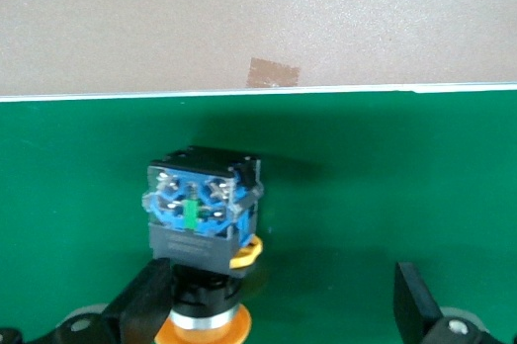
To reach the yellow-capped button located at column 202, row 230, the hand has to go left.
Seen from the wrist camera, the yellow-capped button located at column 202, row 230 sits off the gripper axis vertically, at twenty-six millimetres up.
